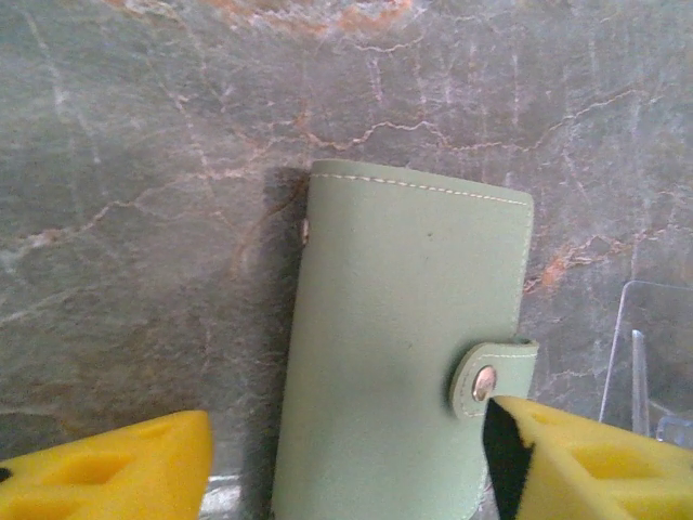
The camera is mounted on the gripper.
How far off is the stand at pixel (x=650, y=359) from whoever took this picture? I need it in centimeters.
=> 22
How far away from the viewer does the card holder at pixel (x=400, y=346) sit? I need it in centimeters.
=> 10
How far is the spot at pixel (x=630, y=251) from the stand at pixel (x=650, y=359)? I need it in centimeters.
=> 7
